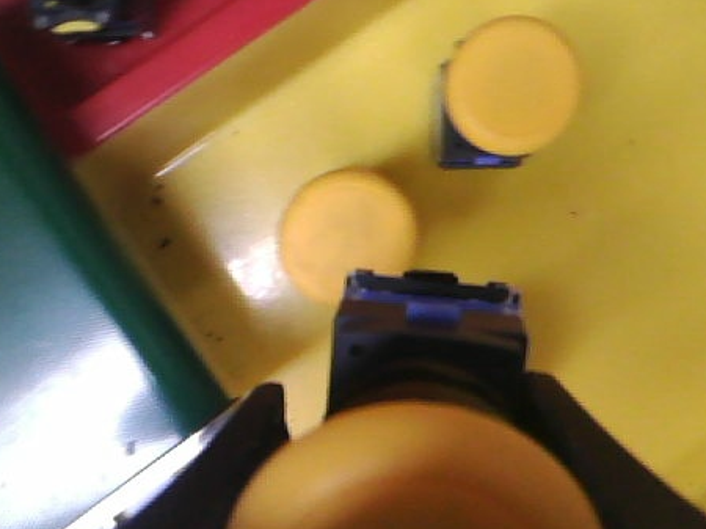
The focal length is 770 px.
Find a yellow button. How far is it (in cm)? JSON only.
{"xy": [513, 77], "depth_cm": 21.4}
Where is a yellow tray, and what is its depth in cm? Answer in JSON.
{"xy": [702, 247], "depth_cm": 29.3}
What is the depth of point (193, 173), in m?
0.28
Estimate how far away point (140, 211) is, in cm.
27.8
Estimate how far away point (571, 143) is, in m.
0.29
